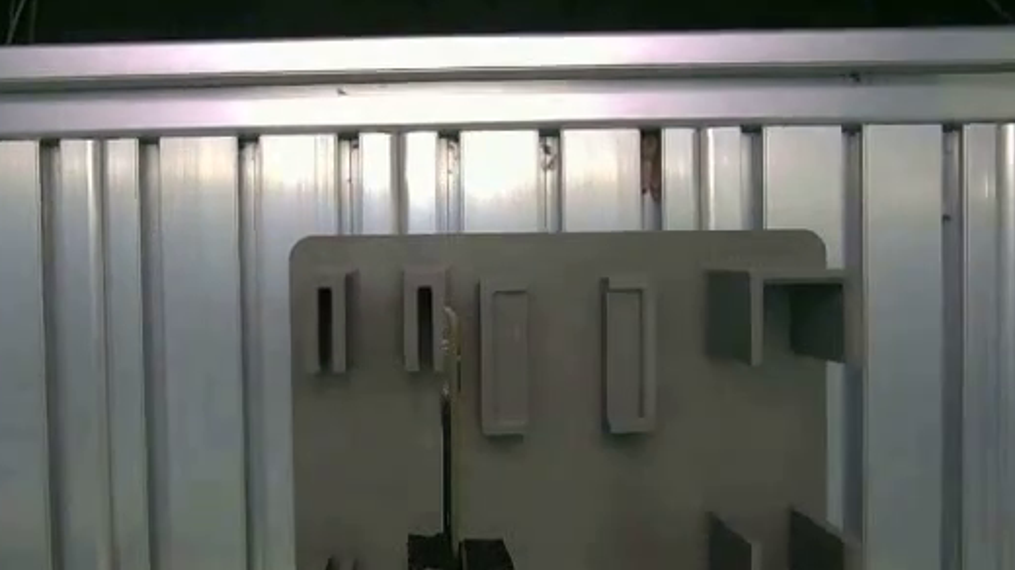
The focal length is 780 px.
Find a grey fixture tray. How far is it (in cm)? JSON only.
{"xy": [639, 422], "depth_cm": 28.7}
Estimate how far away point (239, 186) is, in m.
0.309
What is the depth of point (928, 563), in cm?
30.5
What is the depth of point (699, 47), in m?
0.302
